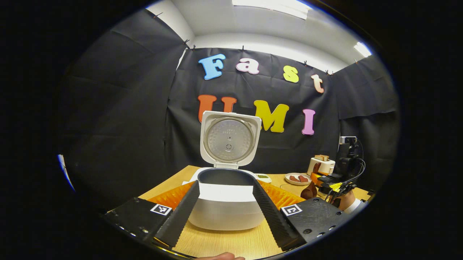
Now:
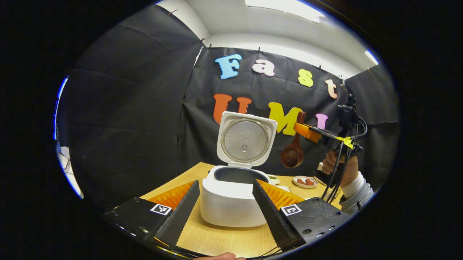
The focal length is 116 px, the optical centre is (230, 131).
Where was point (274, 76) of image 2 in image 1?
[258, 74]
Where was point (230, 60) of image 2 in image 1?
[213, 61]
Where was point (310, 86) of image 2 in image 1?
[295, 82]
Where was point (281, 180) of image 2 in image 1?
[272, 178]
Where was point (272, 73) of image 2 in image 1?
[257, 71]
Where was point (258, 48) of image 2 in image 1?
[242, 47]
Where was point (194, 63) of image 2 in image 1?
[177, 65]
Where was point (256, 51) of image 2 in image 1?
[240, 49]
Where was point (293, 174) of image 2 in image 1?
[285, 171]
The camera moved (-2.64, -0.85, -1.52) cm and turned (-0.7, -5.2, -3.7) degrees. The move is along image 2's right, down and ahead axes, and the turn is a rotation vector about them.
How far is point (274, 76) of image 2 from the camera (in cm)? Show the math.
Same point in image 1: (258, 74)
Lens distortion: too large to triangulate
Estimated depth ≈ 88.2 cm
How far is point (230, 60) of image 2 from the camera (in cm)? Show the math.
Same point in image 1: (213, 61)
Lens distortion: too large to triangulate
Estimated depth ≈ 91.4 cm
